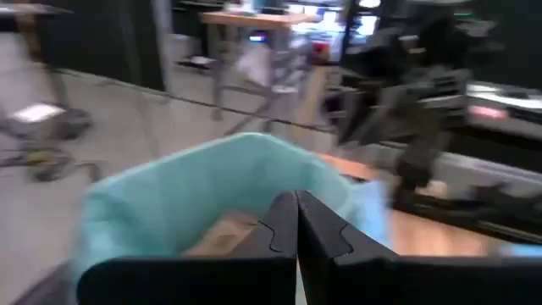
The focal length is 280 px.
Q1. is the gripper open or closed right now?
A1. the gripper looks closed, with its two fingers together.

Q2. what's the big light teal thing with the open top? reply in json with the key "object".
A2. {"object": "bag"}

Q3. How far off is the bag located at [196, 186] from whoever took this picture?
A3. 0.33 meters

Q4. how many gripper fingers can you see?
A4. there are two gripper fingers.

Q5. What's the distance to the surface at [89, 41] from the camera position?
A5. 3.17 meters

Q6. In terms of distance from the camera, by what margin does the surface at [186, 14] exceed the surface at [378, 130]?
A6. 3.23 meters

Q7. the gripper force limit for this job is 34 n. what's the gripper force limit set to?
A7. it's set to 34 n.

